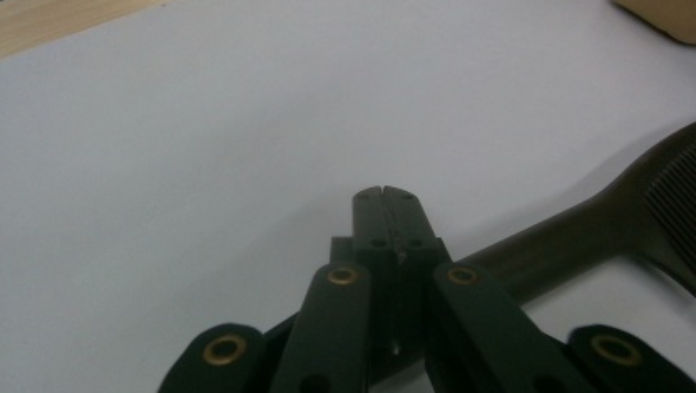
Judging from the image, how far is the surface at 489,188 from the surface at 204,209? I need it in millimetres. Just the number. 103
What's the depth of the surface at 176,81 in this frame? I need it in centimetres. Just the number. 15.9
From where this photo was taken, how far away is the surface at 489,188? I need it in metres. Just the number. 0.132
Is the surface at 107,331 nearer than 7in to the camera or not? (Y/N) Y.
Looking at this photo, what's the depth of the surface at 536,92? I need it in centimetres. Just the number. 15.5
